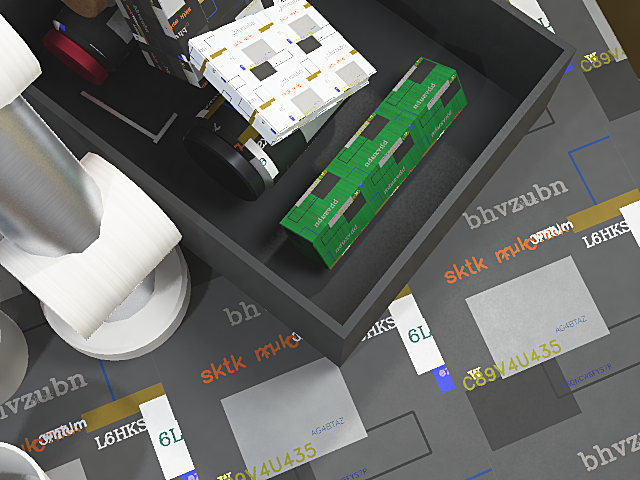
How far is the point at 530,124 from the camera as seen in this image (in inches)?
35.40

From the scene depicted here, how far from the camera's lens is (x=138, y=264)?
2.400ft

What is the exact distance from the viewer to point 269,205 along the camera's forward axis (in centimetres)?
89.9

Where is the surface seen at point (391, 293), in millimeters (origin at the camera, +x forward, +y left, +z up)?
(822, -57, -43)

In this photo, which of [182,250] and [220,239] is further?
[182,250]

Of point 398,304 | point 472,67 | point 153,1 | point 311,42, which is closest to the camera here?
point 153,1

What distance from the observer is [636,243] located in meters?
0.894

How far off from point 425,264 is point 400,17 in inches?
9.37

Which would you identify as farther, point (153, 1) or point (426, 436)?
point (426, 436)

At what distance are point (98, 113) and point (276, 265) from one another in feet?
0.705

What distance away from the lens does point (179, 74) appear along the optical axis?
81.4cm

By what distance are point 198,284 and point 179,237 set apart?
13.2 cm

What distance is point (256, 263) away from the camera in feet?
2.499

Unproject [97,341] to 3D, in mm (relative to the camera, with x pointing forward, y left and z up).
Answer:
(830, 180, -82)

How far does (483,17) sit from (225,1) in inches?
8.68

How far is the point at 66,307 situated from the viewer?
0.705m

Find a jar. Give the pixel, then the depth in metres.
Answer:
(91, 42), 0.874 metres

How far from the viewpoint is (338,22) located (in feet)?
3.122
